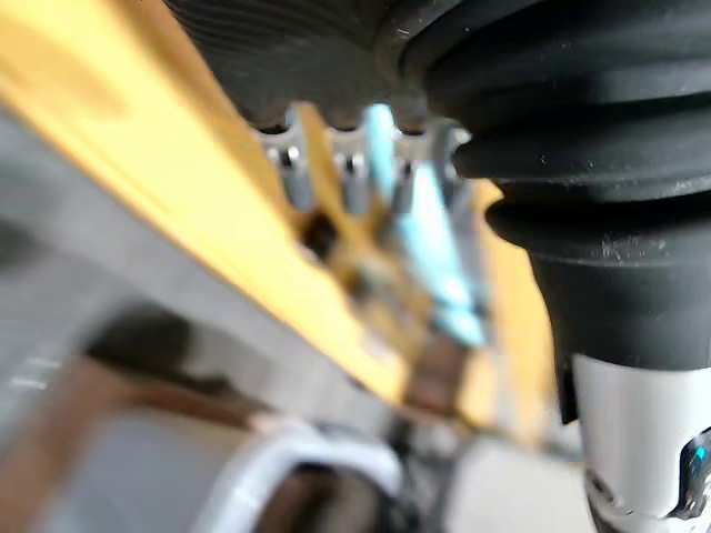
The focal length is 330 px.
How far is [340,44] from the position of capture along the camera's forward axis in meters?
0.074

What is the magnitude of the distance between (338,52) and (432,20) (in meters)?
0.025

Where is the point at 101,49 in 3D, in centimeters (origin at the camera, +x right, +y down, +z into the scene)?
(-30.4, -26.0, 38.3)

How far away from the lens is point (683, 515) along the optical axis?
144 mm

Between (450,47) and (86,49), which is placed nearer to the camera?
(450,47)

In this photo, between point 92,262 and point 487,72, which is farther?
point 92,262

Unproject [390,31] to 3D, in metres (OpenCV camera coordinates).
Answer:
(0.005, -0.048, 0.066)

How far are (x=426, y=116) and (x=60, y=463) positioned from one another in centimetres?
67.9

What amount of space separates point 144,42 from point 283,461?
20.66 inches

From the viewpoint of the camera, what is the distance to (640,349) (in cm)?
10.7

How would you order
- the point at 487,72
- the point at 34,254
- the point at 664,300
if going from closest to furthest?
the point at 487,72, the point at 664,300, the point at 34,254

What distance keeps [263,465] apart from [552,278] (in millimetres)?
347

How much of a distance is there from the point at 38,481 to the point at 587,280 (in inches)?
28.45

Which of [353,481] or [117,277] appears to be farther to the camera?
[117,277]

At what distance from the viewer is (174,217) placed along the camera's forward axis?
0.495m

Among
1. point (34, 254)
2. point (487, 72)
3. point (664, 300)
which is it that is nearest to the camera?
point (487, 72)

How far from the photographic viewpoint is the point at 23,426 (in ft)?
1.780

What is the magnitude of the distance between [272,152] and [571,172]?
9.7 cm

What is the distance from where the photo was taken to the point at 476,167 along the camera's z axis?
7.8cm

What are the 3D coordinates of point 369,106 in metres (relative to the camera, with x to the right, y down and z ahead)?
(0.001, -0.051, 0.102)

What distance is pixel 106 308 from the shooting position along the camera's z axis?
62.3 centimetres

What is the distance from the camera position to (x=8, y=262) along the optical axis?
49.7cm

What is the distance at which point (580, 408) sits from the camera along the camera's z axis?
0.137 meters
